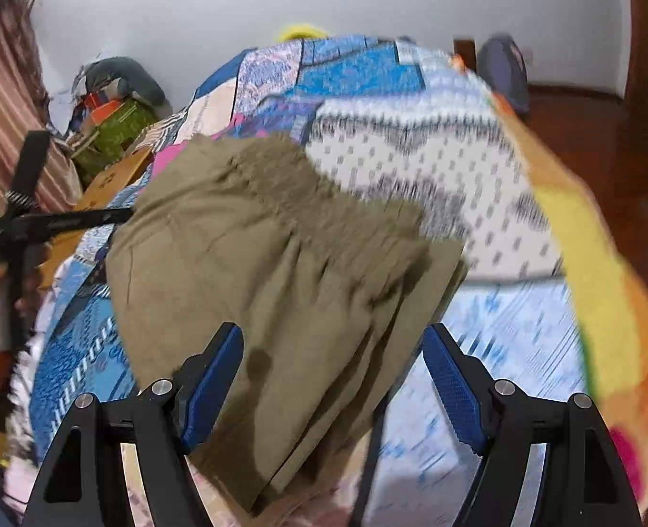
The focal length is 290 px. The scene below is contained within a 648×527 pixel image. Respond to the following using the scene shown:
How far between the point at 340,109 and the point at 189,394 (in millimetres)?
366

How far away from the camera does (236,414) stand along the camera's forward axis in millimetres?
115

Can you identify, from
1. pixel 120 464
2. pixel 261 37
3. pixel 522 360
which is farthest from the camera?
pixel 261 37

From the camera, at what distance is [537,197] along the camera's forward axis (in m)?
0.210

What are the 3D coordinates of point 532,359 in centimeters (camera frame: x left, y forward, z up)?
(-12.8, 14.1, -6.0)

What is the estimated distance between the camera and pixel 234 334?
103 millimetres

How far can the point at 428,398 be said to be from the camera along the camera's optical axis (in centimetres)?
14.1

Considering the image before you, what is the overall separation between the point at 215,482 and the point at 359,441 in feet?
0.246

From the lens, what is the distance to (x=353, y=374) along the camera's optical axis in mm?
132

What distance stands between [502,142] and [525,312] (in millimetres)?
207

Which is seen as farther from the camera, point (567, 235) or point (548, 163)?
point (548, 163)

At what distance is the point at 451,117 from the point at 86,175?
1974 mm

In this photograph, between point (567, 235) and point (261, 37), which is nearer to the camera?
point (567, 235)

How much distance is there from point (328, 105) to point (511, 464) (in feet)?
1.335

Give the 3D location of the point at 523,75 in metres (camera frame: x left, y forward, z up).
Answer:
(-1.008, 0.996, 0.943)

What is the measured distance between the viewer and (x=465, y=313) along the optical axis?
0.171 meters

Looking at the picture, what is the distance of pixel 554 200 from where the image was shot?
0.210m

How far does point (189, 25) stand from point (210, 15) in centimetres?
13.8

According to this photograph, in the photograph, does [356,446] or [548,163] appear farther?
[548,163]

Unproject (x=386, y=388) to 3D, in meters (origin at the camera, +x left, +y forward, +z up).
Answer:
(-0.032, 0.140, -0.065)

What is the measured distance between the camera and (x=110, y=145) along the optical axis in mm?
1209

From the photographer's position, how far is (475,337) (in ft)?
0.521

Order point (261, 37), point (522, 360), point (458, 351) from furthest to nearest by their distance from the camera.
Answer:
point (261, 37) → point (522, 360) → point (458, 351)
